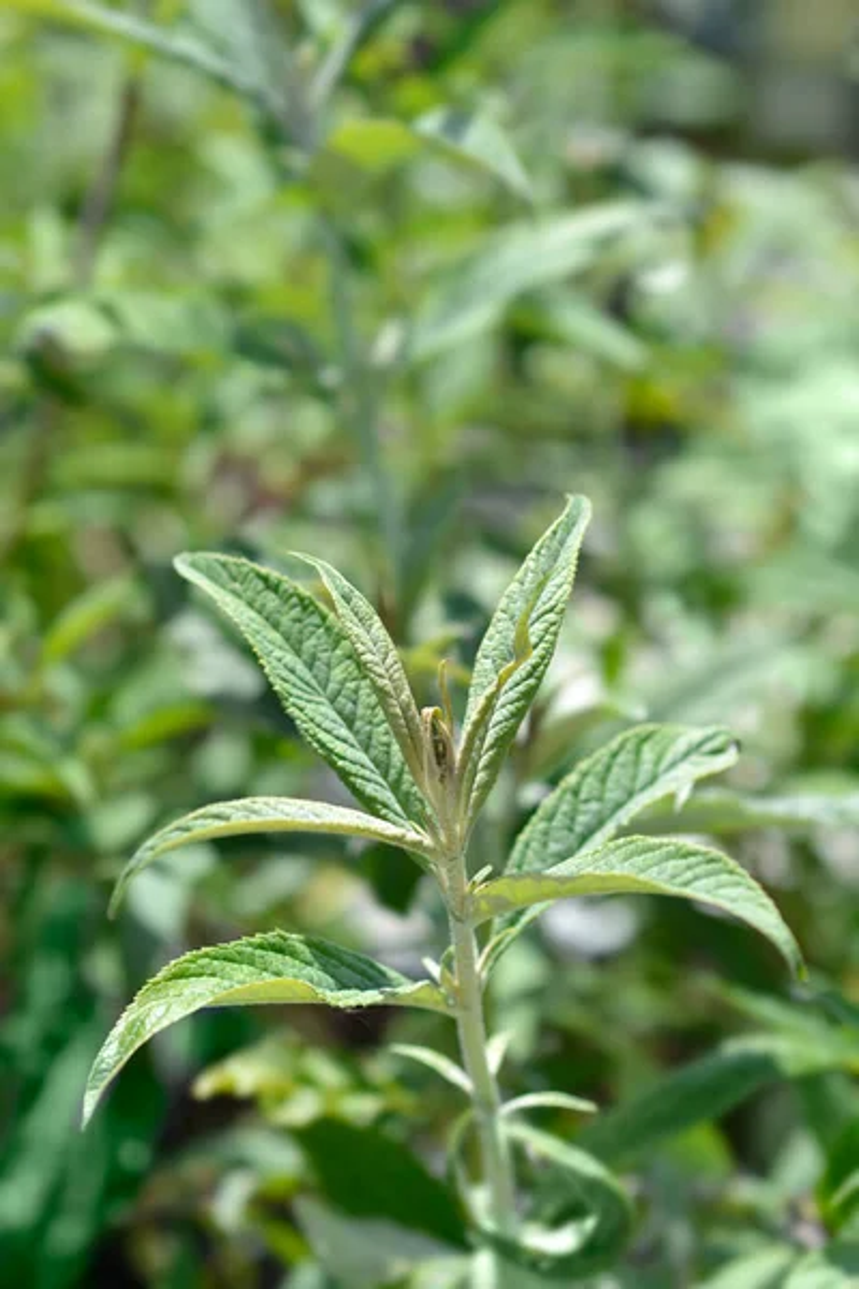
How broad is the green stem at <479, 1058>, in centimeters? 0.5 centimeters
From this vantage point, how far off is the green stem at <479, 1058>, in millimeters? 505 millimeters
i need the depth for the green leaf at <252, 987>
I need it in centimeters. 44.2 centimeters
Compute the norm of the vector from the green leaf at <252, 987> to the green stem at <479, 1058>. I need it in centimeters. 8.1 centimeters
